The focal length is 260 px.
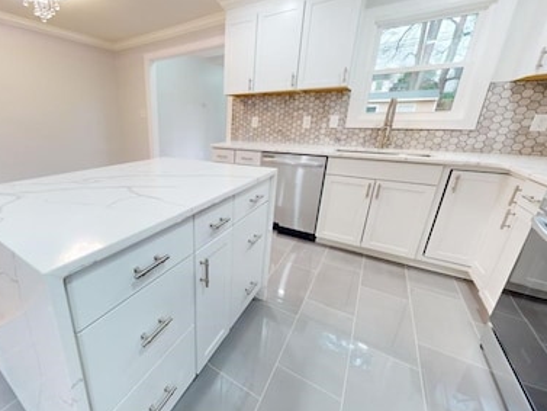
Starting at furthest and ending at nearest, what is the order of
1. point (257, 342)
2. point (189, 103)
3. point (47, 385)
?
point (189, 103)
point (257, 342)
point (47, 385)

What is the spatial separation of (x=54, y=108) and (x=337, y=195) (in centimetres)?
355

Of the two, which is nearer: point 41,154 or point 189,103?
point 41,154

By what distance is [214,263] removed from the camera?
1080 millimetres

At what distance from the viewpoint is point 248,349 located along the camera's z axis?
1.41 metres

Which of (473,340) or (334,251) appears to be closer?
(473,340)

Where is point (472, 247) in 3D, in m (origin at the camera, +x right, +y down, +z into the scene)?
(1.25, 0.29, 2.34)

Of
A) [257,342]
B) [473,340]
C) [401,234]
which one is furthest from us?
[401,234]

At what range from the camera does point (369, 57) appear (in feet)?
8.70

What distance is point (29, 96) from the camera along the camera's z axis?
2.41 meters

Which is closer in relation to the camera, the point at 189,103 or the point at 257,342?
the point at 257,342

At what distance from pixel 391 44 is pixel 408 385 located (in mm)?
2552

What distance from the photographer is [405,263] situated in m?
2.55

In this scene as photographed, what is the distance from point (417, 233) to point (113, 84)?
4207 mm

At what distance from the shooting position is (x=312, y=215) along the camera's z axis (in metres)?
2.61

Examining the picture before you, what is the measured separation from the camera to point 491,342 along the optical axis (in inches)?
68.9

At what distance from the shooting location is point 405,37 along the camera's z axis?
263 centimetres

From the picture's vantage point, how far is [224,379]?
1.21 m

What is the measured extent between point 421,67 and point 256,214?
2.09 meters

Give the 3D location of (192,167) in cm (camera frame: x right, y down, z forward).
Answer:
(-51, -22, 144)

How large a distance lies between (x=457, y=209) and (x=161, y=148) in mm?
3957

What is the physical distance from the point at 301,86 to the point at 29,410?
2818 millimetres

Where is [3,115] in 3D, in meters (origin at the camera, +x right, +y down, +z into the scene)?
(-3.10, -1.04, 2.19)
